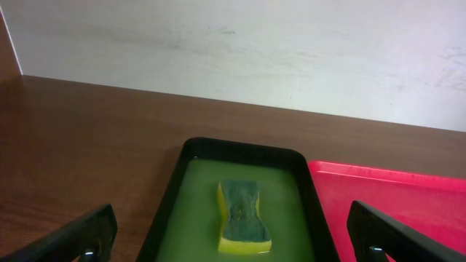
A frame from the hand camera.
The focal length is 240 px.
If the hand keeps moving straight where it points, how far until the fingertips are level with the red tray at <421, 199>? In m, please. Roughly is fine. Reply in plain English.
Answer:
To be level with the red tray at <421, 199>, the gripper must still advance 0.22 metres.
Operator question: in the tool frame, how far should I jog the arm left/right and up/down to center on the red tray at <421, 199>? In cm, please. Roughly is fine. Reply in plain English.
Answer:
The sideways and vertical offset from the gripper's axis to the red tray at <421, 199> is 30 centimetres to the right and 19 centimetres down.
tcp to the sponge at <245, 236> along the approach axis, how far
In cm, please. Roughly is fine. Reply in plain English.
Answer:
Moving straight along its axis, the tool tip reaches the level of the sponge at <245, 236> after 10 centimetres.
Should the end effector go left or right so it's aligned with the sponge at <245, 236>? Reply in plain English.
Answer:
With respect to the fingers, the sponge at <245, 236> is located on the right.
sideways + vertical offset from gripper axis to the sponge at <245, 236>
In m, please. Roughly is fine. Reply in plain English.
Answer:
To line the gripper up with the sponge at <245, 236> in its own frame, it should move 0.01 metres to the right and 0.14 metres down.
